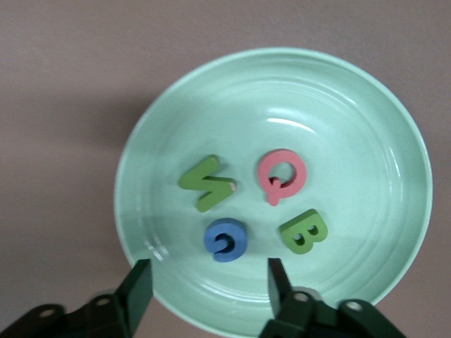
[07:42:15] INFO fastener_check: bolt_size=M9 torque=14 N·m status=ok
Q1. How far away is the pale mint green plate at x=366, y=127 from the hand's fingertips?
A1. About 133mm

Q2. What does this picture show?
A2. It shows four colorful letter- or number-shaped pieces on a pale mint green plate, with the black fingers of a gripper at the bottom edge.

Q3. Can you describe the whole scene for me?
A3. A round, glossy, pale green plate sits on a plain brownish-grey surface, seen from above. Two green pieces, one pink piece and one blue piece, shaped like letters or numbers, lie on it. Two black gripper fingers reach in from the bottom of the view.

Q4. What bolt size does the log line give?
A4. M9

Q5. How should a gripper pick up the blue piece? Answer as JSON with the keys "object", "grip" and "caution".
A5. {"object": "blue piece", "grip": "close the fingers gently on its outer edges from above", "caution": "avoid bumping the nearby pieces or pressing hard on the surface beneath"}

